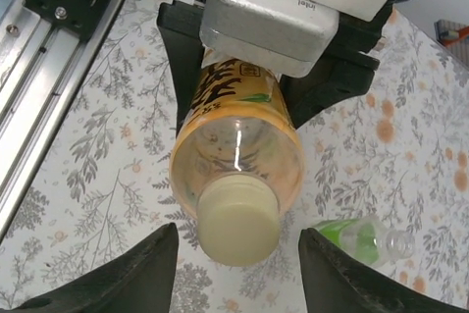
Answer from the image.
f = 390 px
Pushing the aluminium rail @ x=15, y=100 away from the pale yellow cap @ x=237, y=221: left or right, camera view?
left
If the image were rotated 180 degrees, which side of the green-tinted bottle @ x=357, y=241 would the aluminium rail @ x=15, y=100 be on, right or left?
right
In a mirror-image copy of this photo, is the green-tinted bottle @ x=357, y=241 to the left or right of the pale yellow cap @ x=237, y=221?
left
